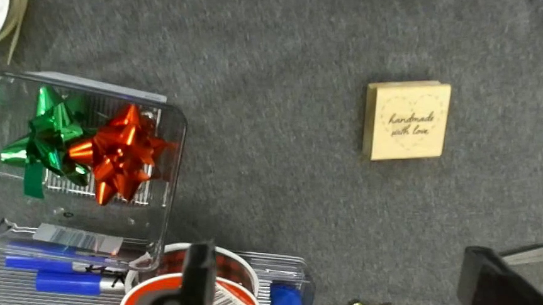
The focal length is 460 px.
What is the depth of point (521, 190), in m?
0.375
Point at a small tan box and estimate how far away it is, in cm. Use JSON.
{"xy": [408, 104], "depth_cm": 31.0}
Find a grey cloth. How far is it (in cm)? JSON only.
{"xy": [263, 55], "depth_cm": 31.0}
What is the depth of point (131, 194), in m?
0.303
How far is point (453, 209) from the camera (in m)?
0.375
